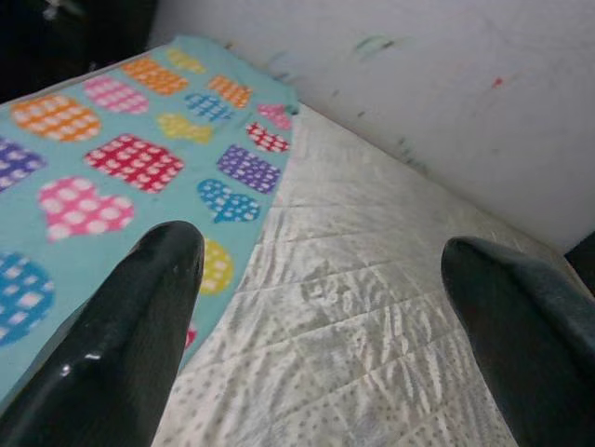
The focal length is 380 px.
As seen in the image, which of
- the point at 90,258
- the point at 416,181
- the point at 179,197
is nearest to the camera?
the point at 90,258

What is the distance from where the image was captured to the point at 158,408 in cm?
7.5

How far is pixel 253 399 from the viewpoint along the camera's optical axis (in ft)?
1.520

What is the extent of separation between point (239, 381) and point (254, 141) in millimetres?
632

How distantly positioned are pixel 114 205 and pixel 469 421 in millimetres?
662

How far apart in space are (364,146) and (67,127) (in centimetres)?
94.5

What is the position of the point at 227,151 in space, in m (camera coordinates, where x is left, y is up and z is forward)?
(0.168, 0.160, 0.853)

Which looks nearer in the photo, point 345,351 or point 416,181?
point 345,351

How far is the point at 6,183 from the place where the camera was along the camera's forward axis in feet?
1.695

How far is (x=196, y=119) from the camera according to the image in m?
0.886

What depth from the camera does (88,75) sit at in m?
0.793

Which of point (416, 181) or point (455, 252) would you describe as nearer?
point (455, 252)

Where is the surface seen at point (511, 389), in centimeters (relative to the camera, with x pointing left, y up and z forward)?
(-4.1, -3.2, 7.3)

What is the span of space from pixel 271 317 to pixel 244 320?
47 mm

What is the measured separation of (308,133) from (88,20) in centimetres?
66.6

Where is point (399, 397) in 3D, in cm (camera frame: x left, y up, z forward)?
(-15.0, -26.9, 57.8)

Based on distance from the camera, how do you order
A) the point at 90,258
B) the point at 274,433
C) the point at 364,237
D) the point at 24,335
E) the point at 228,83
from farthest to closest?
the point at 228,83
the point at 364,237
the point at 90,258
the point at 274,433
the point at 24,335

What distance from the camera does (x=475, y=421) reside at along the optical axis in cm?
61.8

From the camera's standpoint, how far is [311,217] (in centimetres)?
83.4

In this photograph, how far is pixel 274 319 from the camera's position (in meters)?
0.572

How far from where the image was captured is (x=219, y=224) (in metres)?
0.666

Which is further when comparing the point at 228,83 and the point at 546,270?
the point at 228,83

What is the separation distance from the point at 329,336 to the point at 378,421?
13.8cm
